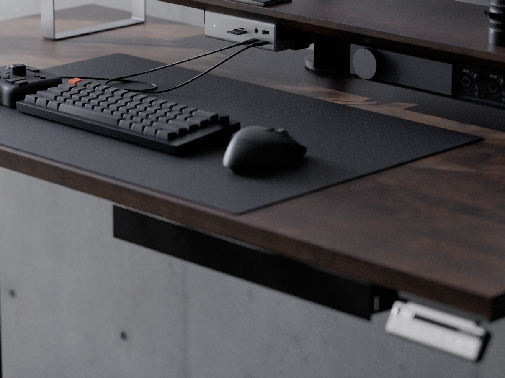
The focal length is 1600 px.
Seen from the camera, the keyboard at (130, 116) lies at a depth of 6 ft.
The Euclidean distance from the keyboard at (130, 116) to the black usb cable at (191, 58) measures 1 ft.
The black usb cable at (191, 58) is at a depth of 7 ft.
